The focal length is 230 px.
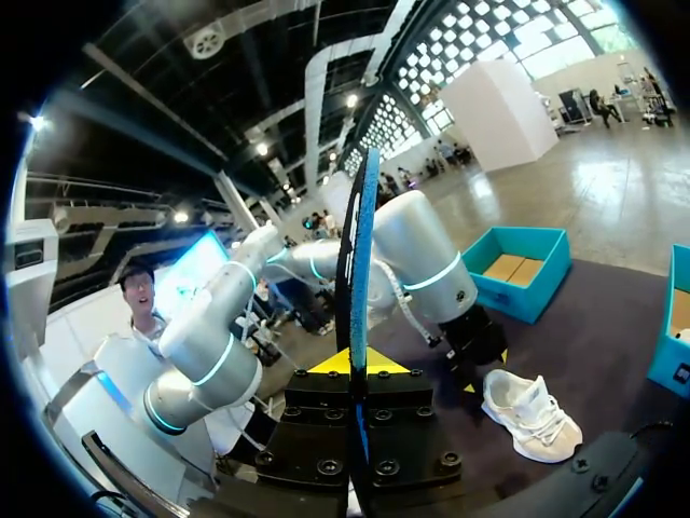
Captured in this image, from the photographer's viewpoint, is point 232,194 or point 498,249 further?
point 232,194

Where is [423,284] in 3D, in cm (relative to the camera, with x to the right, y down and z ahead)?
(8.4, 2.5, 29.5)

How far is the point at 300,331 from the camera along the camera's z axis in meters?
3.731

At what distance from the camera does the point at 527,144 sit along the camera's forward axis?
3740 millimetres

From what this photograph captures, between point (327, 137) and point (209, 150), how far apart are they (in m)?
3.995

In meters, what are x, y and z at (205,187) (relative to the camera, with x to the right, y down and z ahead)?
(-4.633, -2.335, 5.351)

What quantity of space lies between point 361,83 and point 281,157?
354.4 cm

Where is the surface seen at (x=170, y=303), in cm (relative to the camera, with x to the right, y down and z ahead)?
(-180.6, 36.6, 158.5)

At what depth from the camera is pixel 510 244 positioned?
0.791 metres

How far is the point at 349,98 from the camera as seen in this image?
5.734 m

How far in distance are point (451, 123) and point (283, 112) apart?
4985 mm

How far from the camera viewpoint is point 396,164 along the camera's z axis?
22.981 feet

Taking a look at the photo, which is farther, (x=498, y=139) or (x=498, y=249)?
(x=498, y=139)

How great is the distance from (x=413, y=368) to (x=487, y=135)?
621.3 centimetres

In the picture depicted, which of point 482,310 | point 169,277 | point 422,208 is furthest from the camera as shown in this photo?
point 169,277

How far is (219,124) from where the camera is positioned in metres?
3.891

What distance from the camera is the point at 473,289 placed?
0.306m

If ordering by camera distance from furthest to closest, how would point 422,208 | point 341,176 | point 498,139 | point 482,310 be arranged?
point 341,176 > point 498,139 > point 482,310 > point 422,208

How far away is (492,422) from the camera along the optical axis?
0.354 metres

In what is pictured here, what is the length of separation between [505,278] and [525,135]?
17.872 ft

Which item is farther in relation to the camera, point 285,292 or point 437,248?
point 285,292

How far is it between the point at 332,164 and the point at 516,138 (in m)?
5.802

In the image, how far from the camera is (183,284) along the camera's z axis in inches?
63.98
